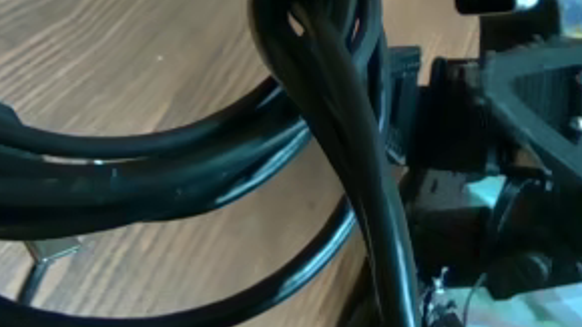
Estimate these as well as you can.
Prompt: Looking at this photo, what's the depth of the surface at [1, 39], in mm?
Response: Estimated at 337 millimeters.

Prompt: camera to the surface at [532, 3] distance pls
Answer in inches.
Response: It's roughly 12.5 inches from the lens.

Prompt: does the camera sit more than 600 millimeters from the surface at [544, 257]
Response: No.

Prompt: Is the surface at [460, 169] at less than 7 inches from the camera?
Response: No.

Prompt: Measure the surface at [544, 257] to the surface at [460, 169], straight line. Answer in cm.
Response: Estimated: 13.3 centimeters.

